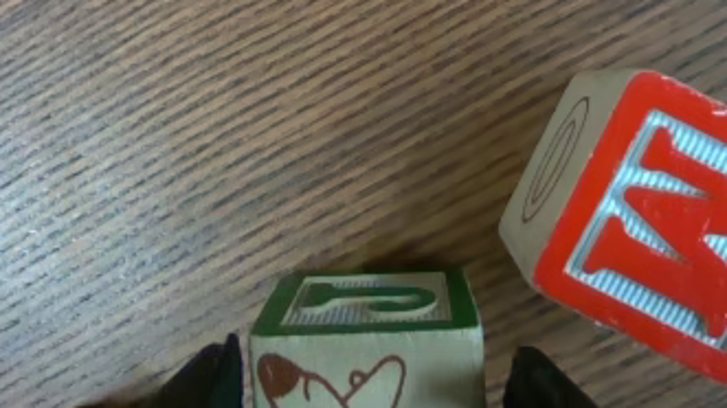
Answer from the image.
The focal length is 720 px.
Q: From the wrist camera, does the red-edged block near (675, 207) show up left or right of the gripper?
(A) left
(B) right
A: (B) right
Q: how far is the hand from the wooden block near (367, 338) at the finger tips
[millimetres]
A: 10 mm
